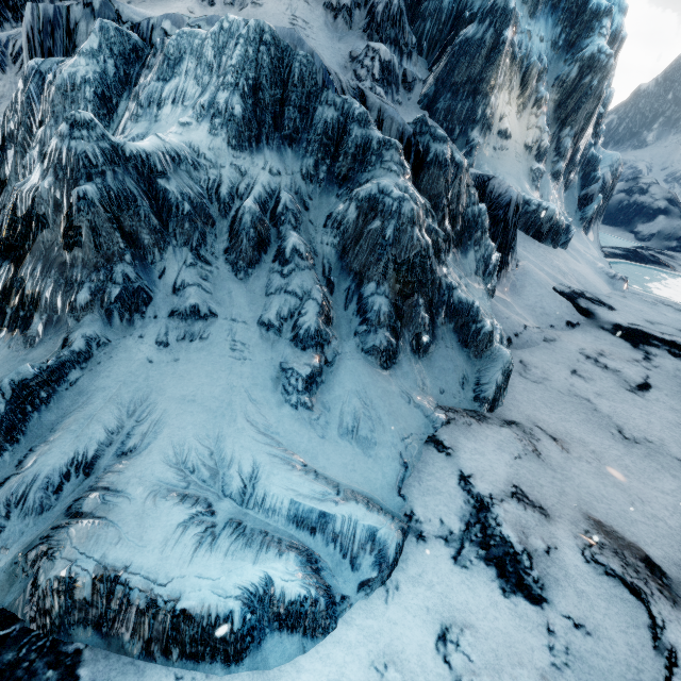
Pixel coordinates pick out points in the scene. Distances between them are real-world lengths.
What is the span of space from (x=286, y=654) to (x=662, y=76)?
11428 cm

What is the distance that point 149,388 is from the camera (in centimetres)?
409

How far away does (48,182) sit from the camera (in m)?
4.09

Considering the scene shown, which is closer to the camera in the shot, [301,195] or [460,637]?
[460,637]

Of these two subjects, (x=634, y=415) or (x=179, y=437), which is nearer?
(x=179, y=437)

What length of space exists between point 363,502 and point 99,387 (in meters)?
3.33

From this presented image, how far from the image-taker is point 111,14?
6.67 metres

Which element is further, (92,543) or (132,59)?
(132,59)

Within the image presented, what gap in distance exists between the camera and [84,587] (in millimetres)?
2656

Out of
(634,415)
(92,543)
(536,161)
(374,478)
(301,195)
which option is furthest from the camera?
(536,161)

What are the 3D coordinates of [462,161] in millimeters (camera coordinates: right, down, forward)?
(2843, -4184, 7945)

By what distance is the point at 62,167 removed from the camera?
4117 millimetres

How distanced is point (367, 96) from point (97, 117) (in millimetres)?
5200

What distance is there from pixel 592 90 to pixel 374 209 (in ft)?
60.2

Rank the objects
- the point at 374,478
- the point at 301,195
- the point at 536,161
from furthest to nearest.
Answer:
the point at 536,161, the point at 301,195, the point at 374,478

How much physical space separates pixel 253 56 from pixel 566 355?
9.47m

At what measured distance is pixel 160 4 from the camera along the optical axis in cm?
1306

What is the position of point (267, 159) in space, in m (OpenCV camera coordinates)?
(-1.30, -3.23, 6.07)

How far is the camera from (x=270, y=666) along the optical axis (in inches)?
113

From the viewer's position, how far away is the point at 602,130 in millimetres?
21188

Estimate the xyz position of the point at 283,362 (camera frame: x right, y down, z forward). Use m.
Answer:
(-0.79, 0.30, 4.75)

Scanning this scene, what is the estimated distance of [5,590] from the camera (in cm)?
288

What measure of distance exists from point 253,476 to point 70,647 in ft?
6.04
